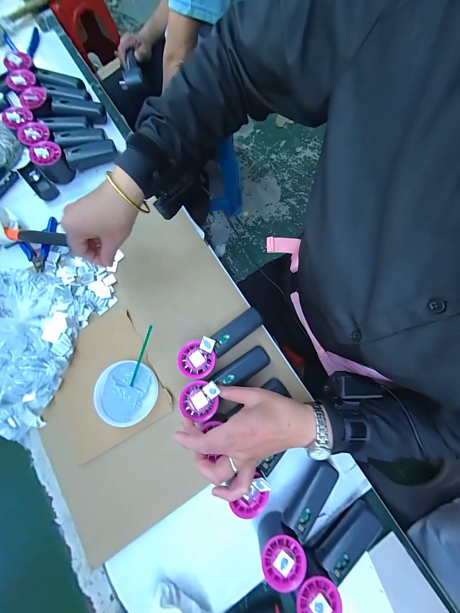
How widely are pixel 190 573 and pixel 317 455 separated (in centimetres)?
27.1

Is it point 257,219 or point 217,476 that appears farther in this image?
point 257,219

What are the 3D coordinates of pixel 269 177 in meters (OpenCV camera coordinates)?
(0.242, -0.786, 1.312)

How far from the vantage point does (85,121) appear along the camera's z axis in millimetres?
476

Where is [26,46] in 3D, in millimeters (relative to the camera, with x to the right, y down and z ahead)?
(-565, -724, 599)

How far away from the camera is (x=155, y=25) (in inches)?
26.78

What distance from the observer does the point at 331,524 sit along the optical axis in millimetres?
325

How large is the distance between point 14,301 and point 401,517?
1.07 metres

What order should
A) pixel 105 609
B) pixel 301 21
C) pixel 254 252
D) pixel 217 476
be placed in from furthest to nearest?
pixel 254 252
pixel 105 609
pixel 217 476
pixel 301 21

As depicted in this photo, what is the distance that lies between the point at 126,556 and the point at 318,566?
10.92 inches

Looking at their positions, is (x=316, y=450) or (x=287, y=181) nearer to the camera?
(x=316, y=450)

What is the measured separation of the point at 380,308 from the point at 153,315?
35.8 centimetres

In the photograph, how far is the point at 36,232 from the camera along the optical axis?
408 mm

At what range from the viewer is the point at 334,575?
28.4 cm

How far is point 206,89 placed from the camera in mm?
243

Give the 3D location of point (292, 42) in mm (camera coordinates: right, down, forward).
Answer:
(53, -224, 182)

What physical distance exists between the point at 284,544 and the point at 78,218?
504 millimetres

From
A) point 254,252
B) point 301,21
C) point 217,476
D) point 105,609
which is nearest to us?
point 301,21

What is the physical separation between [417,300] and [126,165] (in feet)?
1.06

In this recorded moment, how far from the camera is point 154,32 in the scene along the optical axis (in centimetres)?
68.3

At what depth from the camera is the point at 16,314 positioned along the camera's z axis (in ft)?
1.19

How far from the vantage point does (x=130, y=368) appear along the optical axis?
14.57 inches

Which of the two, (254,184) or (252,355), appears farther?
(254,184)
